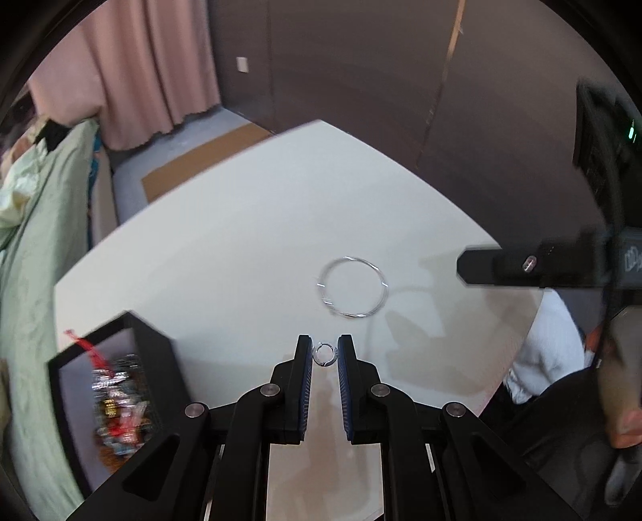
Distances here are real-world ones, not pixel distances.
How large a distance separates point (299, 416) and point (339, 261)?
13.9 cm

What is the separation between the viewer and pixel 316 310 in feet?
0.58

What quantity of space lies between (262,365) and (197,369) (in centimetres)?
4.9

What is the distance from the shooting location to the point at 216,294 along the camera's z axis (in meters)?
0.18

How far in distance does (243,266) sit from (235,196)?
0.288 ft

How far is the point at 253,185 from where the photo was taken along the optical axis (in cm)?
24.0

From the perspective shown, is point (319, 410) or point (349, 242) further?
point (349, 242)

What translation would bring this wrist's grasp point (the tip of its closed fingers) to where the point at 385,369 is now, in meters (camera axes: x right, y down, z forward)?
(0.043, 0.027, 0.026)

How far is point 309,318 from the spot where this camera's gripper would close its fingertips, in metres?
0.04

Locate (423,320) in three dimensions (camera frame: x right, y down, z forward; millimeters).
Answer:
(76, 32, 174)

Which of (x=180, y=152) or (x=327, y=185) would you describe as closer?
(x=327, y=185)

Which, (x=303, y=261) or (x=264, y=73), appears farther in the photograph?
(x=264, y=73)

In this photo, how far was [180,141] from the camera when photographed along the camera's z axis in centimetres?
109.9

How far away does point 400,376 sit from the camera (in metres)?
0.15

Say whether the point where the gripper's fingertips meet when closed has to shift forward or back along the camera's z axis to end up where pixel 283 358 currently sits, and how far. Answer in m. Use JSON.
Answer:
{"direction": "forward", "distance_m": 0.030}

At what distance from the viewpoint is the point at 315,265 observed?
7.69 inches

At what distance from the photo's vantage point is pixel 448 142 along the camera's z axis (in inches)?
19.00

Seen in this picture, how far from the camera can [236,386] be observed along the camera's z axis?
149 mm

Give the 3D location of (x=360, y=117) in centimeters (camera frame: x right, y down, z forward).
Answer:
(11.7, -49.6, 63.8)

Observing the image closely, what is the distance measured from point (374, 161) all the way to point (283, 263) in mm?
167

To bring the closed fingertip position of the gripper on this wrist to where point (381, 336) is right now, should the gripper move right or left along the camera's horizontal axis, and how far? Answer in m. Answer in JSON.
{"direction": "right", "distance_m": 0.042}

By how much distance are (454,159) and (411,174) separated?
383 millimetres

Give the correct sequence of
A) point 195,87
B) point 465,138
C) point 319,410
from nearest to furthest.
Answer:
point 319,410 → point 465,138 → point 195,87

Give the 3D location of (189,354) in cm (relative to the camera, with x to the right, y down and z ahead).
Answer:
(-9.8, 5.6, 15.7)

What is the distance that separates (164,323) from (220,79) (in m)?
1.64

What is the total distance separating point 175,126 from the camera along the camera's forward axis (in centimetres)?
119.8

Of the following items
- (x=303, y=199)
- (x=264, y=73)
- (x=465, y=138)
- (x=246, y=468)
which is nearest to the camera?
(x=246, y=468)
